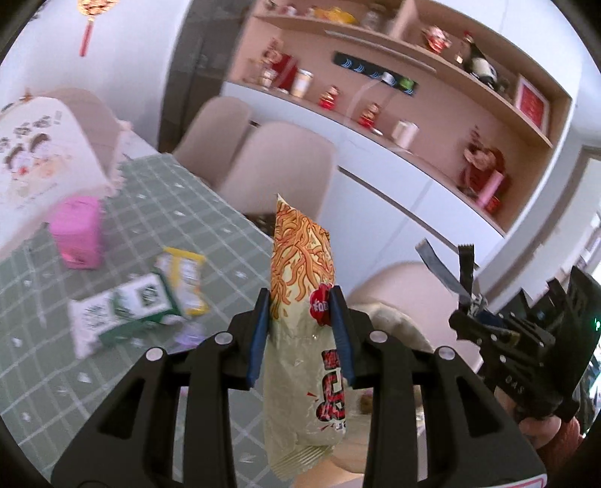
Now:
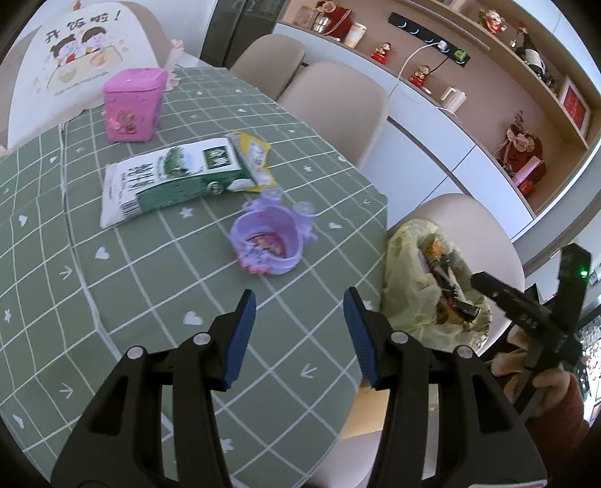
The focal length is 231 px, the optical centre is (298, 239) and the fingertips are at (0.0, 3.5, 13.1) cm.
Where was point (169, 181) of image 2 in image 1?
[117, 324]
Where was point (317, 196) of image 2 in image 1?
[247, 304]
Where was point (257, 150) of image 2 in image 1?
[189, 269]
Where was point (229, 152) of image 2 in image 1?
[159, 291]
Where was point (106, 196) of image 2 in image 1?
[75, 330]
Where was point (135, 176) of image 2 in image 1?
[91, 316]
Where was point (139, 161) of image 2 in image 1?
[91, 302]
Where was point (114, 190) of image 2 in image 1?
[78, 328]
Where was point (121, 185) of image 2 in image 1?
[83, 324]
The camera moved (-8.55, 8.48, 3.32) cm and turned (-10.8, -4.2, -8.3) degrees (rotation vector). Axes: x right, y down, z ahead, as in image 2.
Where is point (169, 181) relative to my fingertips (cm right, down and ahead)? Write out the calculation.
In image 1: (117, 324)
Lens distortion: too large to triangulate
Depth by eye ≈ 18.9 cm
Right of the camera ≈ -12.1 cm
Down from the camera ≈ -5.5 cm
From the fingertips = (right, down, depth) - fingertips = (-12.1, -5.5, 18.9) - (0.0, 3.5, 13.1) = (-12.1, -9.0, 5.8) cm
Between the fingers? no
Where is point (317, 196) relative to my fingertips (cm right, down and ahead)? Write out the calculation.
In image 1: (247, 304)
Lens distortion: small
Without the rotation = (247, 304) rotated by (10.8, 4.2, 8.3) degrees = (260, 252)
Parallax in x = 260 - 317 = -57 px
Pixels from centre = 260 - 298 = -38 px
Depth = (focal length · move right - pixels from centre · move ahead) / parallax = (231 · (-8.55) - (-38) · 3.32) / (-57) = (-1975.05 - (-126.16)) / (-57) = -1848.89 / (-57) = 32.4 cm
Right of the camera ≈ 2.8 cm
Down from the camera ≈ -6.2 cm
From the fingertips = (right, down, depth) - fingertips = (2.8, -6.2, 32.4) - (0.0, 3.5, 13.1) = (2.8, -9.7, 19.3) cm
Between the fingers? no
